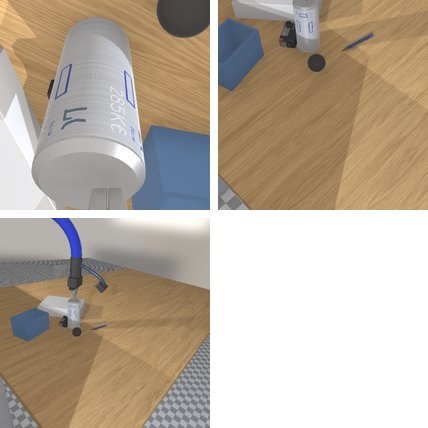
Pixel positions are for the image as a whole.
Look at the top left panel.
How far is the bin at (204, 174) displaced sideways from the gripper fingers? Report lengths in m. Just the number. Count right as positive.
+0.091
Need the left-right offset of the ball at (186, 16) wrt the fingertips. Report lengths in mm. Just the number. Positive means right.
+50
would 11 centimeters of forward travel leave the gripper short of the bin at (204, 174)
No.
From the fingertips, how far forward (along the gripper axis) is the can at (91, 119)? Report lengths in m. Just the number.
0.020
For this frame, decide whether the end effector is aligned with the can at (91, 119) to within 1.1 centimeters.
No.
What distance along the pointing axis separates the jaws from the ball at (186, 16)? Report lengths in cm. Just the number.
9.8
